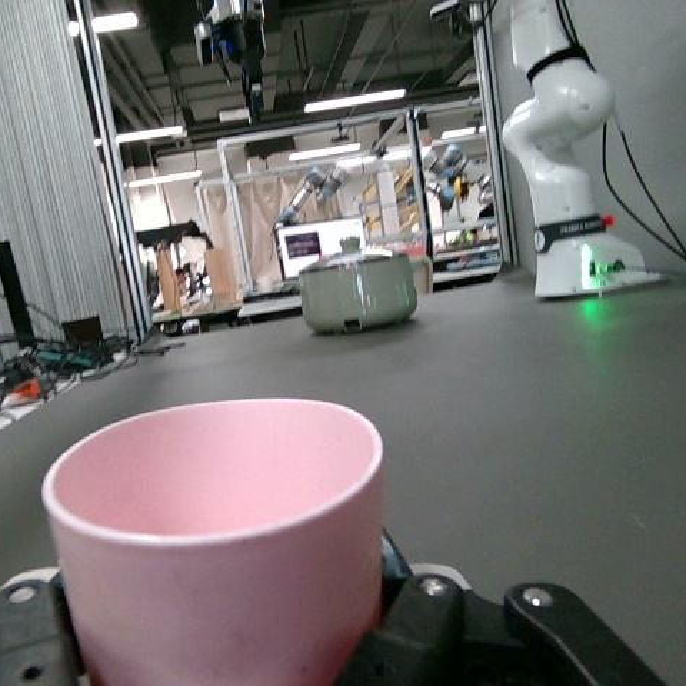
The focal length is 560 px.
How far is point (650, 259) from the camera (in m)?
1.097
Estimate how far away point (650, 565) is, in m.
0.224
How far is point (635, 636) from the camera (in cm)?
18.8
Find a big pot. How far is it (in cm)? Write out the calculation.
Location: (362, 289)
Edge pixels: (303, 301), (412, 278)
Apparent span = √((412 - 303)² + (301 - 278)²) = 111 px
Actual span ≈ 22.9 cm
Depth = focal length · actual span / apparent span = 560 · 22.9 / 111 = 115.5 cm
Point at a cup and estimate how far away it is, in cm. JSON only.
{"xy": [276, 563], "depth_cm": 8.6}
